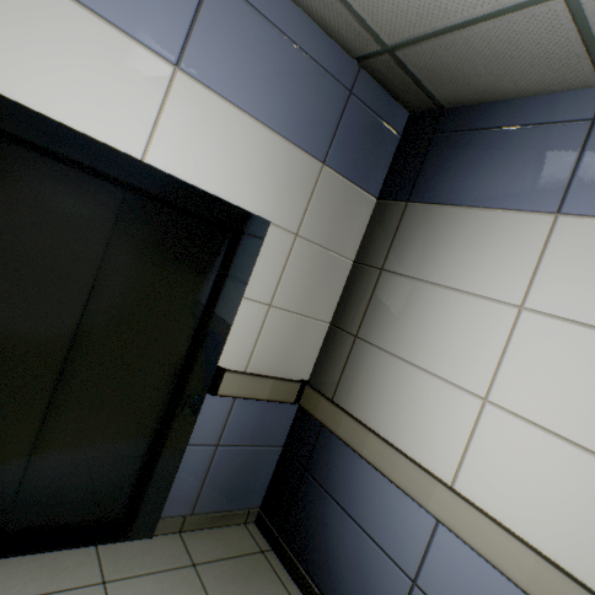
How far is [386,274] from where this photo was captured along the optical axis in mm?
2643

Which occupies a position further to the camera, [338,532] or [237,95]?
[338,532]

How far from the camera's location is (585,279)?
1.69m

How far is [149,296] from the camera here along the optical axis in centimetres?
233

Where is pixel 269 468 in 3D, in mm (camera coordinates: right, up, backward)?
(-193, -1295, -2998)

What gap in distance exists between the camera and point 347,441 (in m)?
2.47

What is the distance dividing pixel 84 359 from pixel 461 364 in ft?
6.68

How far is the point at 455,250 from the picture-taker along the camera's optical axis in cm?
227

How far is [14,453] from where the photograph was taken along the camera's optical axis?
2.16 meters

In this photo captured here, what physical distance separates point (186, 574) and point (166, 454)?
27.1 inches

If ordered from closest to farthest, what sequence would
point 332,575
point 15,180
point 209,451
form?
point 15,180 → point 332,575 → point 209,451

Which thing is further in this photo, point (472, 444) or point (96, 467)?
point (96, 467)

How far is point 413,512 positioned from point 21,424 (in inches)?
82.1

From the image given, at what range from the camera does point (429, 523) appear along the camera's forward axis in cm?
197

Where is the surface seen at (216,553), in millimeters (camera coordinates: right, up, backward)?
(-505, -1654, -2592)

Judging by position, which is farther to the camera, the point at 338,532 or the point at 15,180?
the point at 338,532

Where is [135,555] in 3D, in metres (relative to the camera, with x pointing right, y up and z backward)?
(-0.93, -1.51, -2.39)

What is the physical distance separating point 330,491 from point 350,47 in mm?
2800

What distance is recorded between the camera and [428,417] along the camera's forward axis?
2.13 metres

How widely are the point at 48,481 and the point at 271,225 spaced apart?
1.90 meters

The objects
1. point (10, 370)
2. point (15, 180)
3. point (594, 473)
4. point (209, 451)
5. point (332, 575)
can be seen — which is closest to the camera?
point (594, 473)

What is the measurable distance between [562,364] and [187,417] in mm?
2073

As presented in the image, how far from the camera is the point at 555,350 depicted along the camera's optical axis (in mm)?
1715
